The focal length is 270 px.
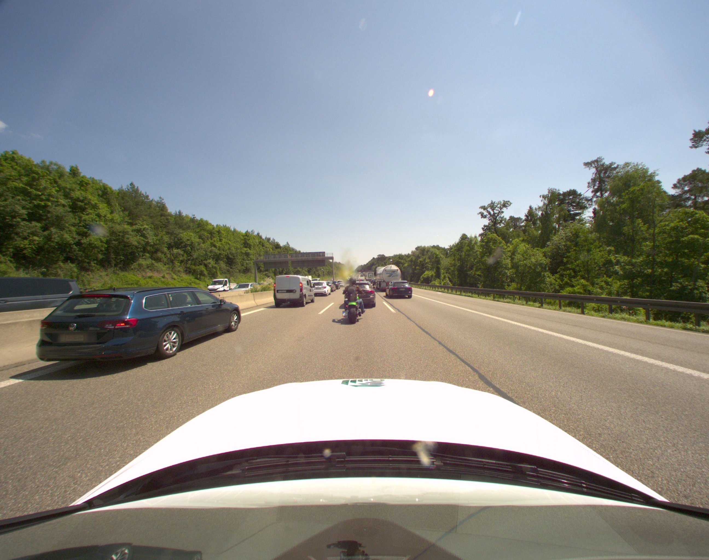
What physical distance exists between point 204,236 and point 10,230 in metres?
34.3

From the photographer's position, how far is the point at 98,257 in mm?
35239

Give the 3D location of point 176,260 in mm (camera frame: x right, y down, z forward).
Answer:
(-36748, -3477, 53156)

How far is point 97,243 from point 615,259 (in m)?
59.4

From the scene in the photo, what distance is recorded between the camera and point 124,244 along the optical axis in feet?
136

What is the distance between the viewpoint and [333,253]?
72055 millimetres

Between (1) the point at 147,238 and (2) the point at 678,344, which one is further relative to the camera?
(1) the point at 147,238

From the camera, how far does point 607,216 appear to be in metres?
30.1

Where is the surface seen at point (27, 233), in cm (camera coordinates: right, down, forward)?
(-3663, -495, 2930)

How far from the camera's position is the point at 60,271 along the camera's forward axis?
107ft

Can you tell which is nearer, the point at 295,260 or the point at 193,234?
the point at 193,234

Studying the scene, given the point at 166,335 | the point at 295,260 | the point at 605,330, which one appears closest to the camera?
the point at 166,335

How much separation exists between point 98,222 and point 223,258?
33.8 meters

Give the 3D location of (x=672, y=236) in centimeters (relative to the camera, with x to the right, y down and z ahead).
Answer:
(2274, -304, 1929)

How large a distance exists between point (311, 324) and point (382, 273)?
80.4ft

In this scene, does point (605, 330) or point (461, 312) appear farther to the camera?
point (461, 312)

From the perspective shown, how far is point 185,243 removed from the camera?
54606 millimetres

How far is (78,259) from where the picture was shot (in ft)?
114

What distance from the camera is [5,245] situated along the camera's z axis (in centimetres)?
2830

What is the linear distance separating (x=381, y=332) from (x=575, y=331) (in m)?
5.40

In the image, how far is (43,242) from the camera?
98.9 feet

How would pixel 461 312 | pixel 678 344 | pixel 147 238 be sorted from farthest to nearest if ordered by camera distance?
pixel 147 238, pixel 461 312, pixel 678 344

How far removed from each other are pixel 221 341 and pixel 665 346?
10234 mm
